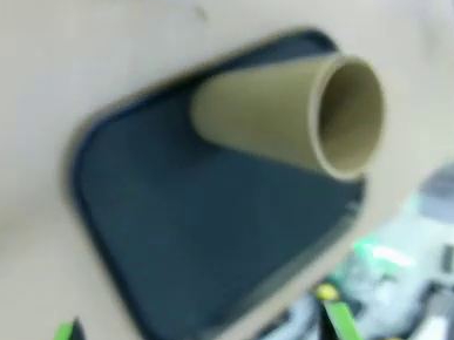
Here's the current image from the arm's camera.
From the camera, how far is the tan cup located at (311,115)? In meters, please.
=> Depth: 0.259m.
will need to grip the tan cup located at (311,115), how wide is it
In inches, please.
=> Probably around 2.9in.
